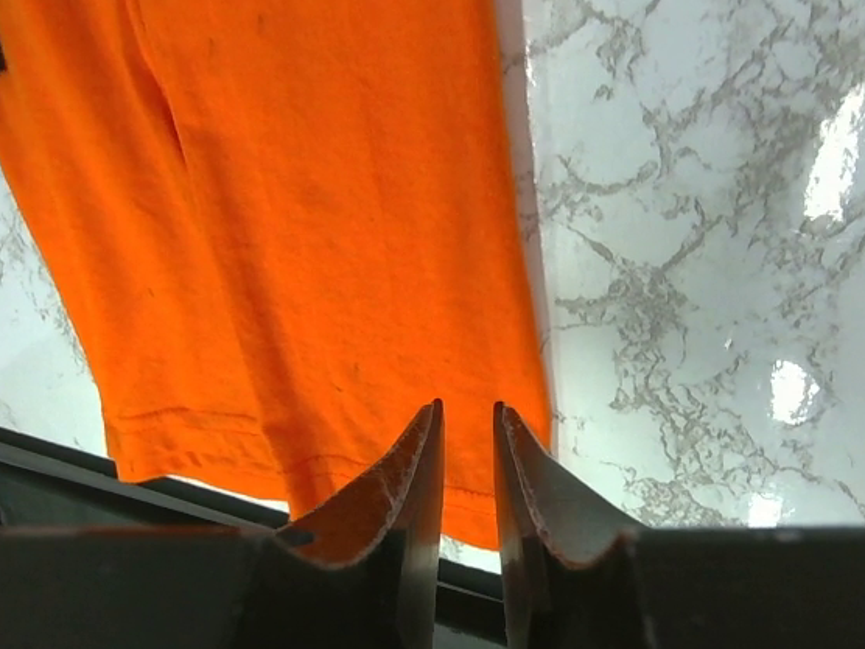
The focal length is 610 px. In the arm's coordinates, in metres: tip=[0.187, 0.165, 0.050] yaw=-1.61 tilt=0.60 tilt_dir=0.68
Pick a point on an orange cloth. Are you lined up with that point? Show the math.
Orange cloth: at (254, 153)
Where the gripper would land if lowered straight down: (517, 359)
Error right in the image ≈ -0.084 m
Error up in the image ≈ 0.056 m
Image right, in the arm's axes = (cos(yaw), sin(yaw)) = (cos(-1.61), sin(-1.61)) = (-0.039, -0.999)
Image up, in the arm's axes = (-sin(yaw), cos(yaw)) = (0.999, -0.039)
Move = error right × image right + error up × image up = -0.084 × (-0.039, -0.999) + 0.056 × (0.999, -0.039) = (0.059, 0.082) m
Goal = tip + move = (0.187, 0.165) + (0.059, 0.082) = (0.246, 0.247) m
Length of the move = √(0.059² + 0.082²) = 0.101 m
Lined up (within 0.02 m)? 0.101 ≥ 0.02, so no
